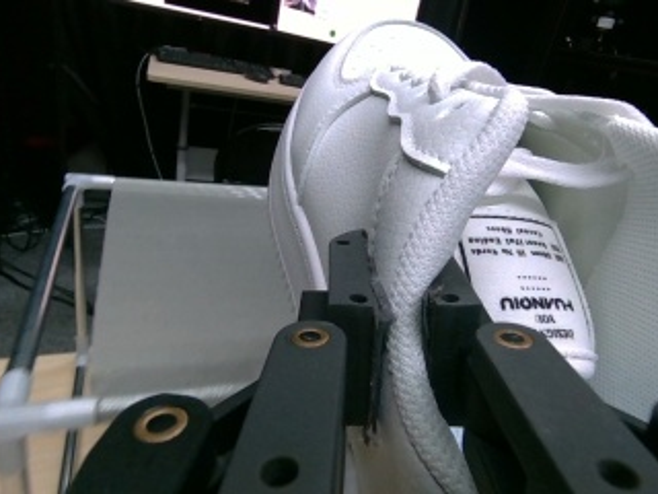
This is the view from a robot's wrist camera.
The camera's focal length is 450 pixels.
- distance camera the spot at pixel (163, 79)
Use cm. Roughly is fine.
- Roughly 139 centimetres.
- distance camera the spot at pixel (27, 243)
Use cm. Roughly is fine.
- Roughly 168 centimetres.
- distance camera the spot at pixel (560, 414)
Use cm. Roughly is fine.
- Roughly 6 centimetres.
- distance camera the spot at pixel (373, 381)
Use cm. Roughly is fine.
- Roughly 8 centimetres.
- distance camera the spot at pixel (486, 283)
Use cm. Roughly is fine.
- Roughly 11 centimetres.
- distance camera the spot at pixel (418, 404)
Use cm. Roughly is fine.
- Roughly 8 centimetres.
